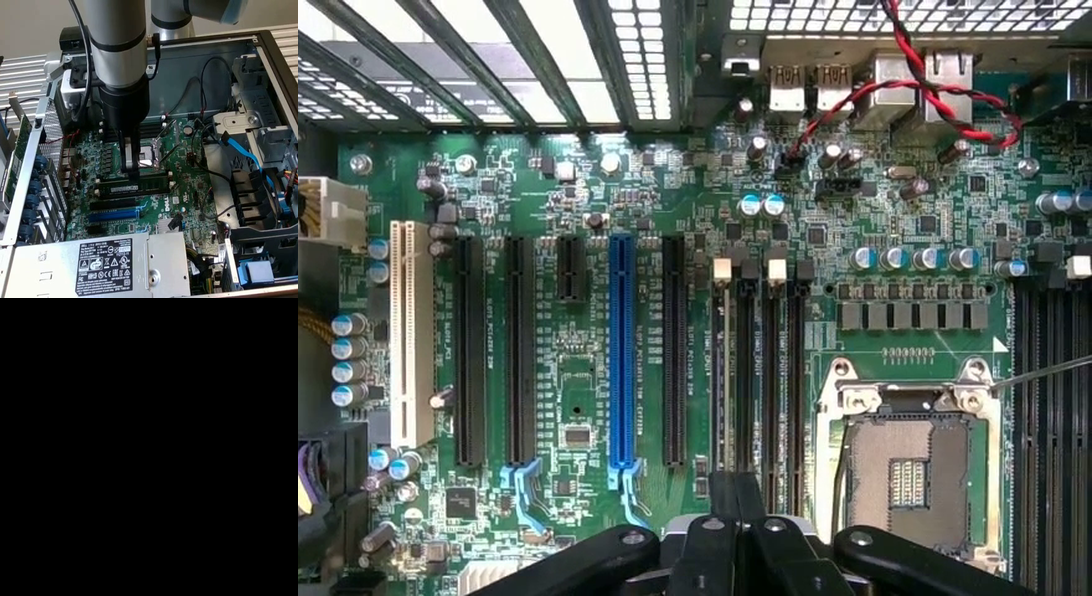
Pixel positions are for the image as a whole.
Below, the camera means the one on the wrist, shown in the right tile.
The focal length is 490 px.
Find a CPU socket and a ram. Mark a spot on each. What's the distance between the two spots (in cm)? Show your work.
CPU socket: at (914, 466), depth ≈ 19.9 cm
Ram: at (719, 371), depth ≈ 19.7 cm
Gap across the image ≈ 8.9 cm
Depth gap = 19.9 - 19.7 = 0.2 cm
Total distance = √(gap across the image² + depth gap²) = √(8.9² + 0.2²) = 8.9 cm
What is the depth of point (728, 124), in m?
0.20
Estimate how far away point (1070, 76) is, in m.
0.17
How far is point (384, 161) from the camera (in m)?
0.20
